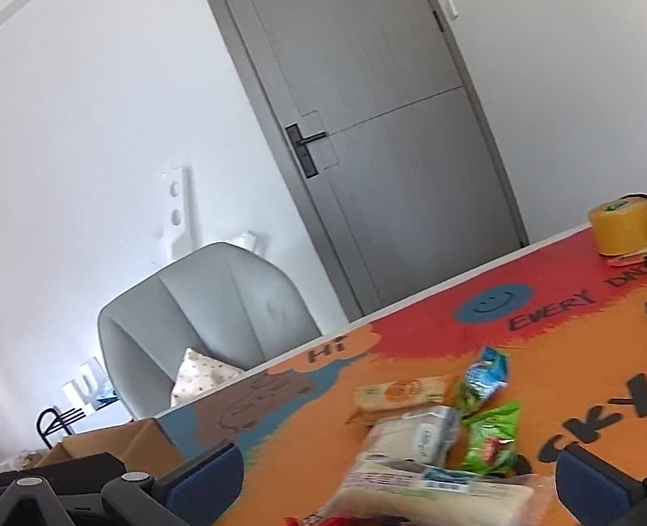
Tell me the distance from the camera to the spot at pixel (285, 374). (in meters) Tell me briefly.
The depth of the spot at pixel (285, 374) is 0.61 m.

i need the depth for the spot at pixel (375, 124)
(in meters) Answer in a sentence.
The distance from the camera to the spot at pixel (375, 124) is 1.98 m.

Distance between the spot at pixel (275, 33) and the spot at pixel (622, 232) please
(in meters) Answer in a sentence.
A string stretched from the spot at pixel (275, 33) to the spot at pixel (622, 232) would measure 1.77 m.

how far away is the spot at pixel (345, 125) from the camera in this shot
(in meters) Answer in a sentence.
The z-distance from the camera to the spot at pixel (345, 125) is 1.97 m.

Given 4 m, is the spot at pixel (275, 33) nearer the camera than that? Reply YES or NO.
YES

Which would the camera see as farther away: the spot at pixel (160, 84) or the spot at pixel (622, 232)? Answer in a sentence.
Depth comparison of the spot at pixel (160, 84) and the spot at pixel (622, 232): the farther is the spot at pixel (160, 84).

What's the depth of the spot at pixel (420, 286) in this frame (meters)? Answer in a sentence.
From the lens, the spot at pixel (420, 286) is about 2.12 m away.

